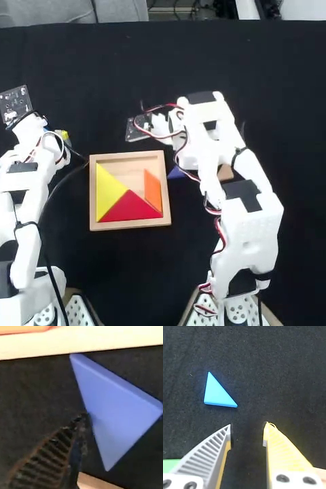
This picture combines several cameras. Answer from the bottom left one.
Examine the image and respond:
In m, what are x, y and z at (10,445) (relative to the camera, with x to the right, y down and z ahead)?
(-0.040, 0.021, 0.155)

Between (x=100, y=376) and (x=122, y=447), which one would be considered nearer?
(x=100, y=376)

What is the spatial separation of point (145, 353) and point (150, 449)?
5.6 centimetres

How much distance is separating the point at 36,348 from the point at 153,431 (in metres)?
0.07

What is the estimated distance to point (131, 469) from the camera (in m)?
0.15

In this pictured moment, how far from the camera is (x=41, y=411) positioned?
13.8cm

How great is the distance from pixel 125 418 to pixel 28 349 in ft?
0.18

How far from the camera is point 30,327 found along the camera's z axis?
107 mm

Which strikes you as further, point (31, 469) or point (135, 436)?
point (135, 436)

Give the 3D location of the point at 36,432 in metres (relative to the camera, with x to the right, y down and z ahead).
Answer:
(-0.024, 0.013, 0.147)

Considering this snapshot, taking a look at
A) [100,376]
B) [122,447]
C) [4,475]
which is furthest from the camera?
[4,475]

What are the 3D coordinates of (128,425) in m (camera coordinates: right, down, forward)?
(0.024, 0.009, 0.129)

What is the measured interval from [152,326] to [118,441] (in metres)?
0.06

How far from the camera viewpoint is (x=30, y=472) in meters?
0.10

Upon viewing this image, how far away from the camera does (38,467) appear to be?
9.7 centimetres

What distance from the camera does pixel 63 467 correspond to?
0.318 feet

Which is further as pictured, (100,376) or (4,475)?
(4,475)

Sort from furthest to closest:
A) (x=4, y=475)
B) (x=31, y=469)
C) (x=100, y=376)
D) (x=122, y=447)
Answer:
(x=4, y=475)
(x=122, y=447)
(x=100, y=376)
(x=31, y=469)

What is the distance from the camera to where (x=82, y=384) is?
0.12 metres

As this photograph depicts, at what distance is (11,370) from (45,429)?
0.04 metres

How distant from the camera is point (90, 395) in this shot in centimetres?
12.5

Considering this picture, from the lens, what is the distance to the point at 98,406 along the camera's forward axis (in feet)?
0.42

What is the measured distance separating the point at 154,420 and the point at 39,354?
61 millimetres
